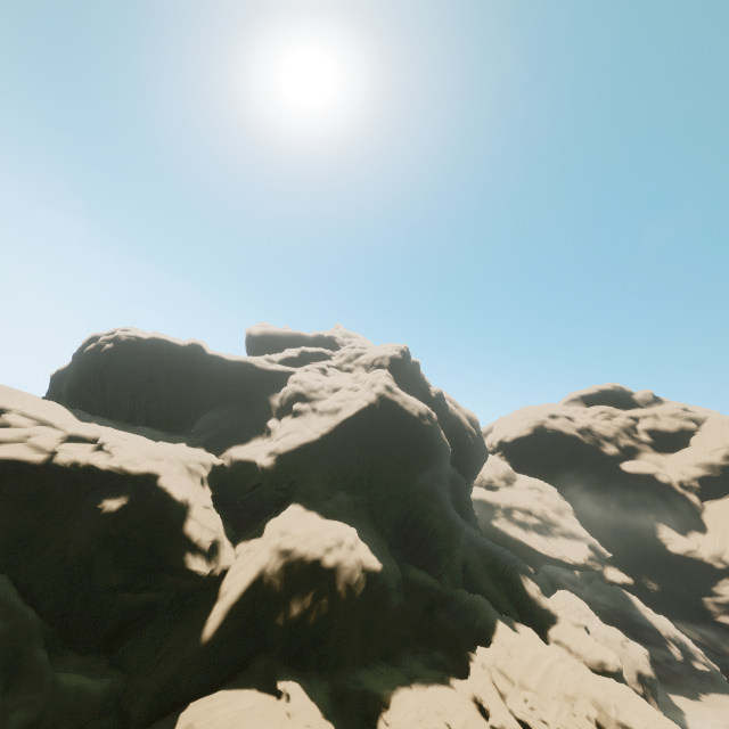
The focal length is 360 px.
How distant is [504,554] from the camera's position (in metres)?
47.0

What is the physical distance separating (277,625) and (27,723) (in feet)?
37.9

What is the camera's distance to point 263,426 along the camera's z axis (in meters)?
40.9

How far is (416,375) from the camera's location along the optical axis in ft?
210

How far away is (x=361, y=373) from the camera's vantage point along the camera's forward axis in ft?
167

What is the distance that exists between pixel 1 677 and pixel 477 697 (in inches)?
985

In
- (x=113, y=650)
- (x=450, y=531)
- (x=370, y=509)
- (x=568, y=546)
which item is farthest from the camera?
(x=568, y=546)

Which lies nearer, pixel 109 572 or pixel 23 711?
pixel 23 711

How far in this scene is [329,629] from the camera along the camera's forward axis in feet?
75.7

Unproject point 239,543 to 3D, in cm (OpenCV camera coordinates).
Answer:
(-969, 1394, 2833)

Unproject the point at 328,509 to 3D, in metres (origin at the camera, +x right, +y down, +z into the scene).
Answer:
(-3.14, 12.72, 31.92)

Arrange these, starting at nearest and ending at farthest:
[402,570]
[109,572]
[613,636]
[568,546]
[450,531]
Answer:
[109,572] < [402,570] < [450,531] < [613,636] < [568,546]

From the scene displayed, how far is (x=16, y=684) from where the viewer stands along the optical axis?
17906 millimetres

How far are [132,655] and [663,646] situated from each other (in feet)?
275

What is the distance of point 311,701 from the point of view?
1944 cm

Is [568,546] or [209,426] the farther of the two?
[568,546]

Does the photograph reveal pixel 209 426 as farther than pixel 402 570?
Yes

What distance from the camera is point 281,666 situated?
21266mm

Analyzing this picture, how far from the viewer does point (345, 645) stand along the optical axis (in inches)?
917

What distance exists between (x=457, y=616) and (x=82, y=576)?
27695mm

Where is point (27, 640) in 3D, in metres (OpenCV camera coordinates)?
(-17.95, 14.73, 19.44)

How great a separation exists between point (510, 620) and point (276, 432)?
27.2m

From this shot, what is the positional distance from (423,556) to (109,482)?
2723cm
